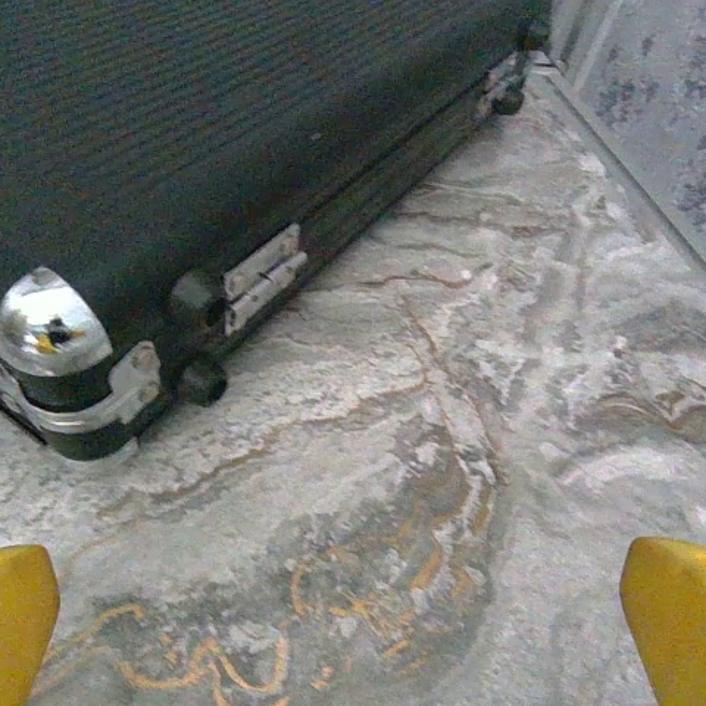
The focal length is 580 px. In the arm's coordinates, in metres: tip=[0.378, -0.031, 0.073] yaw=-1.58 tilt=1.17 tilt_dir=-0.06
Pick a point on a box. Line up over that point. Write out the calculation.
Box: pixel (127, 163)
Where the gripper would land: (311, 660)
Offset right in the image ≈ -0.053 m
Offset up in the image ≈ 0.093 m
Image right, in the arm's axes = (cos(yaw), sin(yaw)) = (cos(-1.58), sin(-1.58)) = (-0.009, -1.000)
Image up, in the arm's axes = (-sin(yaw), cos(yaw)) = (1.000, -0.009)
Move = offset right × image right + offset up × image up = -0.053 × (-0.009, -1.000) + 0.093 × (1.000, -0.009) = (0.093, 0.052) m
Goal = tip + move = (0.378, -0.031) + (0.093, 0.052) = (0.471, 0.021) m
Distance to move = √(0.093² + 0.052²) = 0.107 m
Lined up to begin with (within 0.02 m)? 0.107 ≥ 0.02, so no
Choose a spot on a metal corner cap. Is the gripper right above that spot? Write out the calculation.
Metal corner cap: pixel (46, 331)
Where the gripper would land: (311, 660)
Offset right in the image ≈ -0.057 m
Offset up in the image ≈ 0.041 m
Image right, in the arm's axes = (cos(yaw), sin(yaw)) = (cos(-1.58), sin(-1.58)) = (-0.009, -1.000)
Image up, in the arm's axes = (-sin(yaw), cos(yaw)) = (1.000, -0.009)
Move = offset right × image right + offset up × image up = -0.057 × (-0.009, -1.000) + 0.041 × (1.000, -0.009) = (0.042, 0.057) m
Goal = tip + move = (0.378, -0.031) + (0.042, 0.057) = (0.420, 0.026) m
Distance to move = √(0.042² + 0.057²) = 0.071 m
Lined up (within 0.02 m)? 0.071 ≥ 0.02, so no
